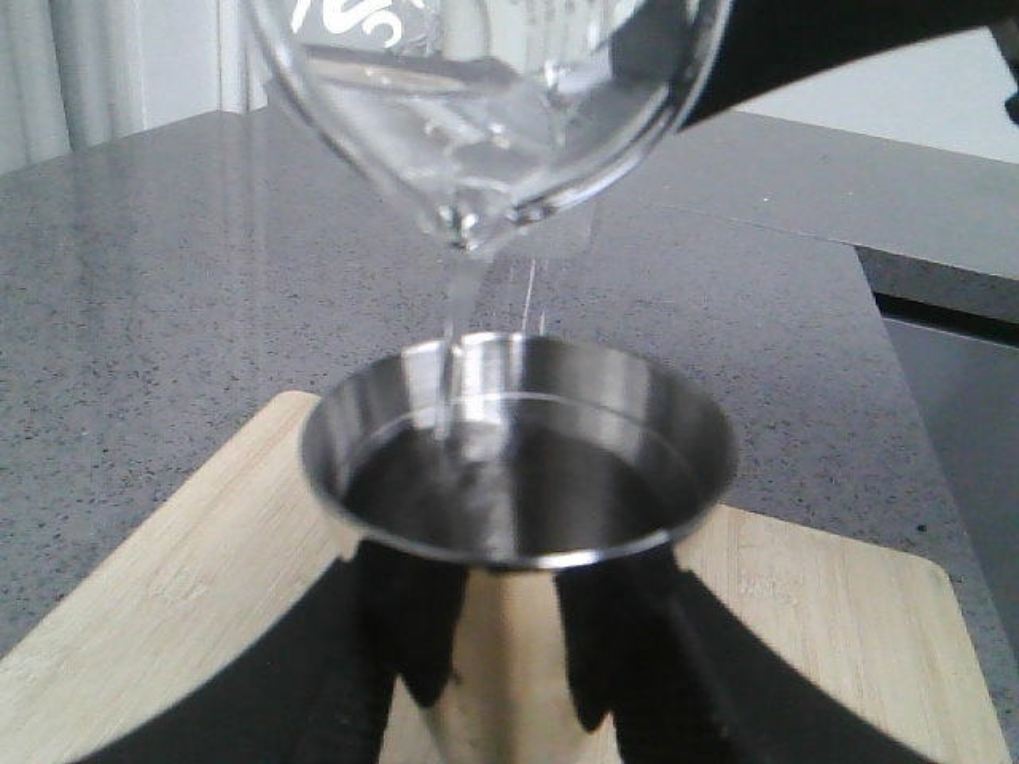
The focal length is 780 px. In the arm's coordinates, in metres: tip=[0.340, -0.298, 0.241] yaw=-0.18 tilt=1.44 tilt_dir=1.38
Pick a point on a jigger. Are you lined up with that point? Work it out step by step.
Jigger: pixel (581, 457)
Going straight down, the gripper lands at: (507, 573)
Offset right in the image ≈ 0.007 m
Offset up in the image ≈ -0.002 m
Image right, in the arm's axes = (cos(yaw), sin(yaw)) = (cos(-0.18), sin(-0.18)) = (0.984, -0.179)
Image up, in the arm's axes = (-sin(yaw), cos(yaw)) = (0.179, 0.984)
Move = offset right * image right + offset up * image up = 0.007 * (0.984, -0.179) + (-0.002) * (0.179, 0.984) = (0.007, -0.003) m
Goal = tip + move = (0.340, -0.298) + (0.007, -0.003) = (0.347, -0.301) m
Distance to move = sqrt(0.007^2 + (-0.003)^2) = 0.008 m
Lined up (within 0.02 m)? 0.008 < 0.02, so yes
